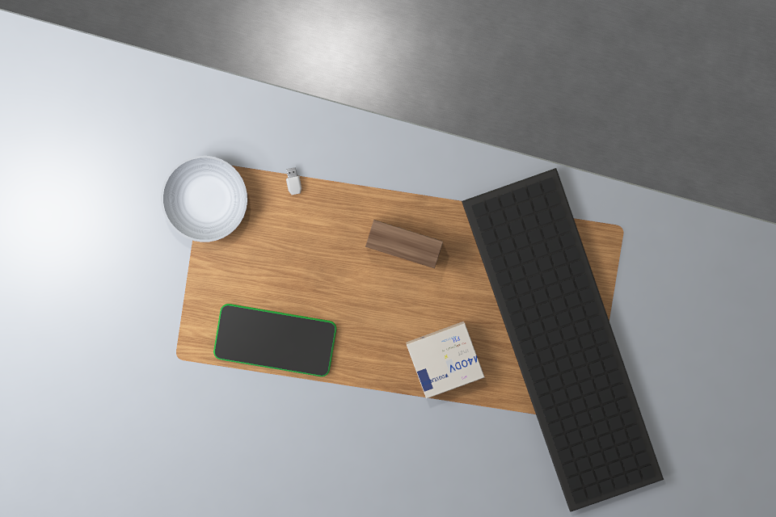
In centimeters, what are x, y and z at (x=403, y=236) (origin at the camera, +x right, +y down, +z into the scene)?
(2.0, -2.8, 148.3)

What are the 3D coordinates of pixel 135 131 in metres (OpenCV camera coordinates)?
(-0.331, -0.167, 1.525)

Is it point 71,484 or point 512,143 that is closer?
point 71,484

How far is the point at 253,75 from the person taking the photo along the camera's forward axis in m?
2.215

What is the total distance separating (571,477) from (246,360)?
453mm

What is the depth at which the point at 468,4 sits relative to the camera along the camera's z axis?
7.248 feet

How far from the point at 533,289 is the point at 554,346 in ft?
0.260

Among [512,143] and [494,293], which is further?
[512,143]

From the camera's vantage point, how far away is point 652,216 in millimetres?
1530

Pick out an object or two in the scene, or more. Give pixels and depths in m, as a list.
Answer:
- plug [293,182]: 1.517 m
- bowl [204,199]: 1.523 m

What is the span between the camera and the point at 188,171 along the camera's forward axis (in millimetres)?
1512

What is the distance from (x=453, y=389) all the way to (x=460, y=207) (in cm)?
24.1

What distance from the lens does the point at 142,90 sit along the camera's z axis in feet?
4.994

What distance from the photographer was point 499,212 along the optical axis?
4.958ft

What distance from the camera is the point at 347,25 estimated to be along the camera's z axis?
221.1 centimetres

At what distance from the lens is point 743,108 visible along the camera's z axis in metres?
2.218

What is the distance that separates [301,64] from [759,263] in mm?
1017
